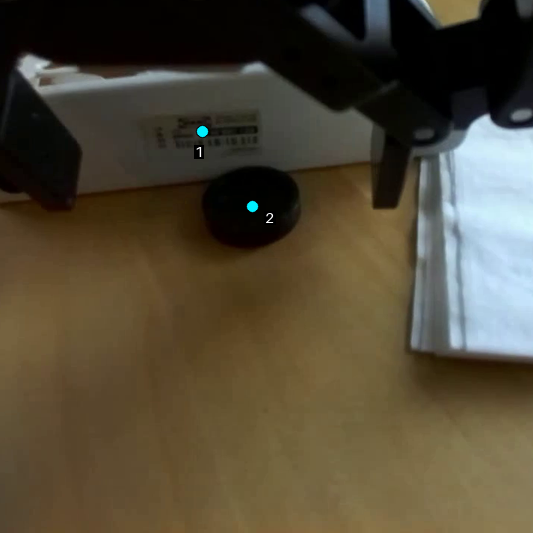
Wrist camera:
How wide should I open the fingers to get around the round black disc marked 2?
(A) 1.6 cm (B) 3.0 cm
B
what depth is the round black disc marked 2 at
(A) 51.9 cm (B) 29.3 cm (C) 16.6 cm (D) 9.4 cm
C
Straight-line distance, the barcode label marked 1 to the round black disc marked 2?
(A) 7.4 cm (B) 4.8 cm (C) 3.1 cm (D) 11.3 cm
C
